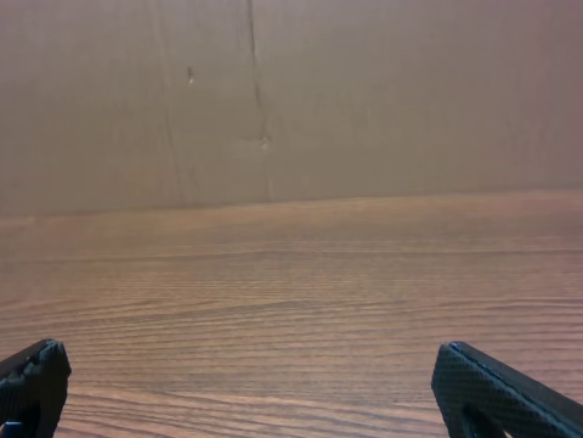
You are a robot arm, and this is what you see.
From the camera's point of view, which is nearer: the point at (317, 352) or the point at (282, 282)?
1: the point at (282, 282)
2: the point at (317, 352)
2
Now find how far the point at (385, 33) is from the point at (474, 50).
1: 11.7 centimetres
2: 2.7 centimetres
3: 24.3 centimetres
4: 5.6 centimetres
1
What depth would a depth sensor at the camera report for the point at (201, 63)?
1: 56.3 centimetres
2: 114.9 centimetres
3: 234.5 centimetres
1
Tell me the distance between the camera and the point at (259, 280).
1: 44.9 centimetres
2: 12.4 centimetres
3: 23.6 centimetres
1
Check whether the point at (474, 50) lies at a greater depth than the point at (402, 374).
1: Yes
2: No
1
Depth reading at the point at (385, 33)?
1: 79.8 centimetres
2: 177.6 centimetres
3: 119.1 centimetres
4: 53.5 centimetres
4
